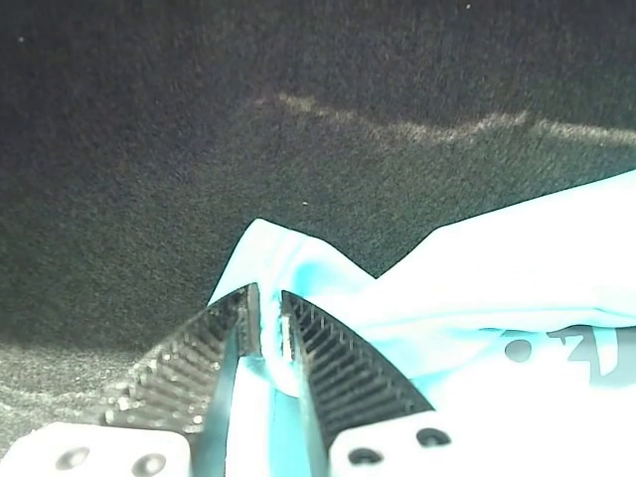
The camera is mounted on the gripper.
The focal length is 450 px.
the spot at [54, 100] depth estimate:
15.8 centimeters.
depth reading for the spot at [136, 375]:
9.2 centimeters.
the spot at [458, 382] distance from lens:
14.8 centimeters.
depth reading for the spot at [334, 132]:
15.8 centimeters.
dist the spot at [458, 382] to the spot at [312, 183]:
8.2 centimeters.
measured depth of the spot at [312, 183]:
16.0 centimeters.
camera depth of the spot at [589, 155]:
15.7 centimeters.
